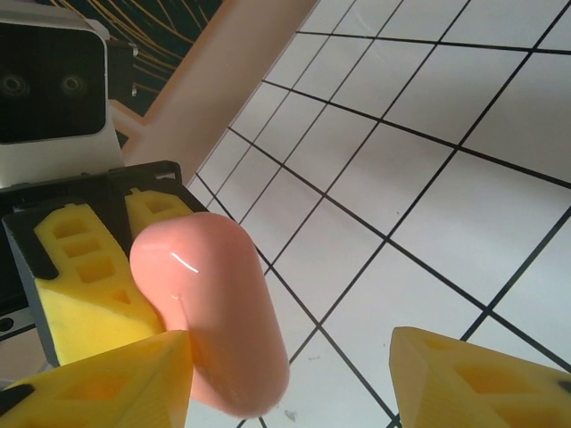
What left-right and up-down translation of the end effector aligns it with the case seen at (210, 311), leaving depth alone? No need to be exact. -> 2 cm to the left, 1 cm up.
